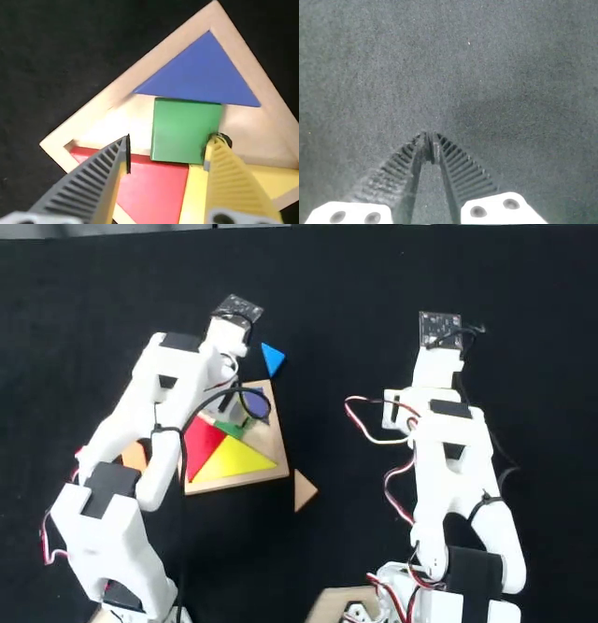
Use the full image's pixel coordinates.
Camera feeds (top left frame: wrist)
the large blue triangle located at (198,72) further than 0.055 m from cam yes
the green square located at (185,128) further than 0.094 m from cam yes
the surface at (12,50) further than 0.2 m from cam no
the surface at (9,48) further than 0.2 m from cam no
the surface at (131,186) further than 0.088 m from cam yes
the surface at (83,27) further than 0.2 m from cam no
